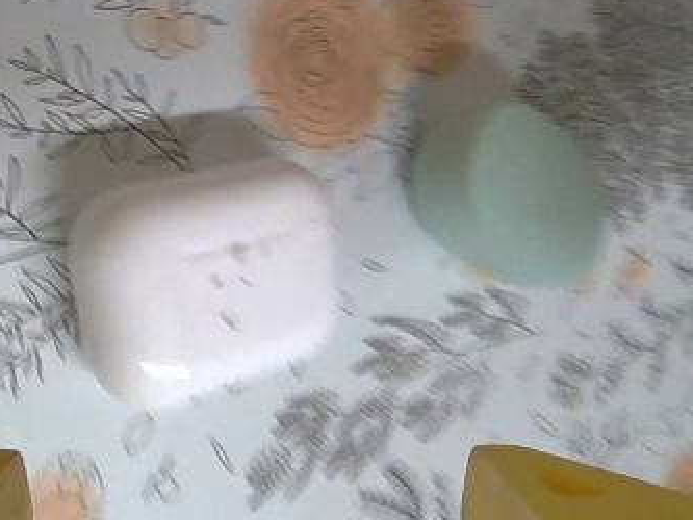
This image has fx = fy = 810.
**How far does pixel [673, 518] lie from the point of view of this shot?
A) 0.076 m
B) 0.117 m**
A

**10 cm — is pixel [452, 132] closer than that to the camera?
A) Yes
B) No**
B

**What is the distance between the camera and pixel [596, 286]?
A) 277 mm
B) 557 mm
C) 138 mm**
A

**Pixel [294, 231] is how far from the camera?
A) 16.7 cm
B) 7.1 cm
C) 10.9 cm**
A

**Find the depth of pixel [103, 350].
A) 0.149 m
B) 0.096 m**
A

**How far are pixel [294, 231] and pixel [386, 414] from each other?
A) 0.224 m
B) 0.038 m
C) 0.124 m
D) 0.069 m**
D

